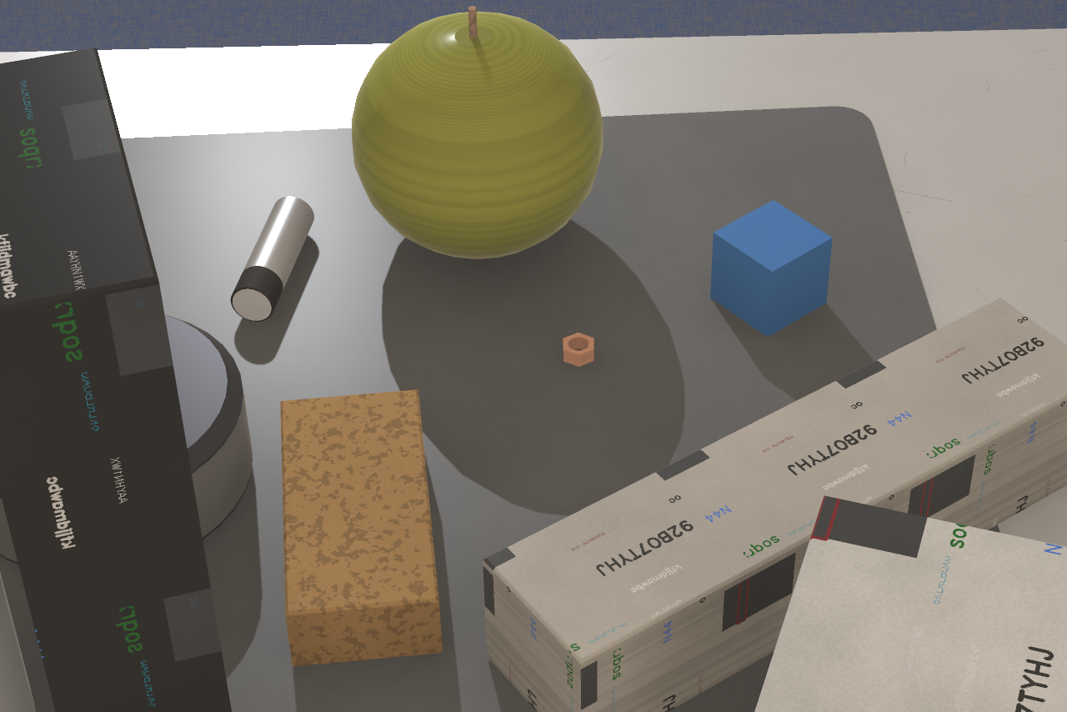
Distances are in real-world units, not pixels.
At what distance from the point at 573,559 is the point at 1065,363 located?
0.160 m

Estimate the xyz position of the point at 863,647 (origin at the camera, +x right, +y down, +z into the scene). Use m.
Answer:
(0.076, 0.067, 0.489)

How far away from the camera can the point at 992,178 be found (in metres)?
0.737

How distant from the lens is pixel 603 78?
789mm

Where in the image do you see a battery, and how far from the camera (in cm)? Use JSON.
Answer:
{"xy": [273, 259], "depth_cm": 68.5}

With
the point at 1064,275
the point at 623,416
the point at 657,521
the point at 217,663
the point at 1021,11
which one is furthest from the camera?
the point at 1021,11

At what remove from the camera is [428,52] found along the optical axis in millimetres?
665

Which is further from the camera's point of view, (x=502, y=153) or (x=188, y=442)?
(x=502, y=153)

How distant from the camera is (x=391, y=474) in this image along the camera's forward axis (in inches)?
23.45

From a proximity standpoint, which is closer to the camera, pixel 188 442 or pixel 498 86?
pixel 188 442

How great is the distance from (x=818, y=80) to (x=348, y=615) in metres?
0.323

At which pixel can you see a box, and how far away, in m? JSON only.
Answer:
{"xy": [358, 529], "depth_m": 0.579}

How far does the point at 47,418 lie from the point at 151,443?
2.3 cm

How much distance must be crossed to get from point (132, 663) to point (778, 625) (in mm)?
177

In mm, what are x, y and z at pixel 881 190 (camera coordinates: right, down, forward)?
(120, -57, 731)

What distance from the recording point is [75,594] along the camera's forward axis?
1.523ft

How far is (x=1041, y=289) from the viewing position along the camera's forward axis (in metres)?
0.690

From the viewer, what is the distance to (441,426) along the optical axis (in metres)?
0.643

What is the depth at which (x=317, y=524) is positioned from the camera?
0.581 meters
